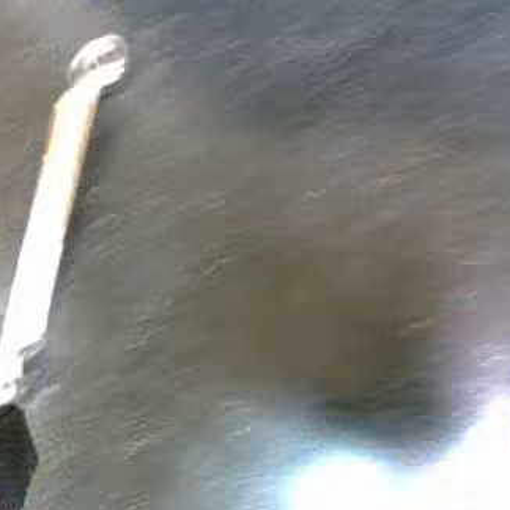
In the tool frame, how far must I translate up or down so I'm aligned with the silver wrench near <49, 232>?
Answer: In the end effector's frame, the vertical correction needed to align with the silver wrench near <49, 232> is 3.6 cm down.
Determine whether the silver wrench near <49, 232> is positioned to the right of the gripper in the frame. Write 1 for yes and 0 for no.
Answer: 0
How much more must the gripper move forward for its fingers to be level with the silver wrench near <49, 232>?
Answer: Counting only the direction the gripper points, the silver wrench near <49, 232> is ahead of the jaw tips by 16.1 cm.
